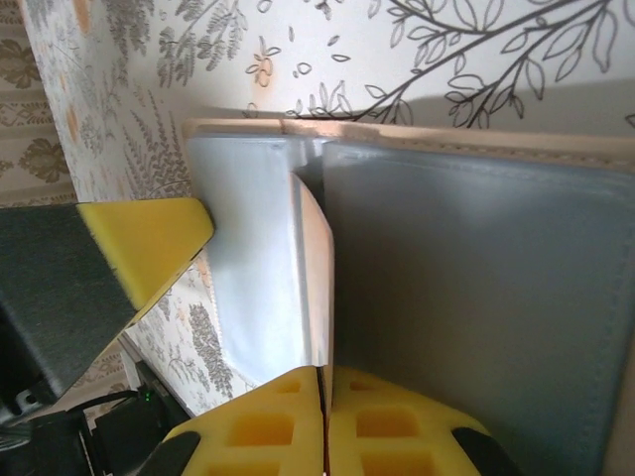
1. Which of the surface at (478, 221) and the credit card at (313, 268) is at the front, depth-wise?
The surface at (478, 221)
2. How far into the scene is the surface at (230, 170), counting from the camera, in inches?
About 5 in
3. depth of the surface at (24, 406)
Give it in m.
About 0.12 m
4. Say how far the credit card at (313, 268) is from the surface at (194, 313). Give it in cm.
About 16 cm
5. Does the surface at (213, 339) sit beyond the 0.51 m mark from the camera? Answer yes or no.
No
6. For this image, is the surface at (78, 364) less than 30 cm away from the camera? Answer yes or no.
Yes
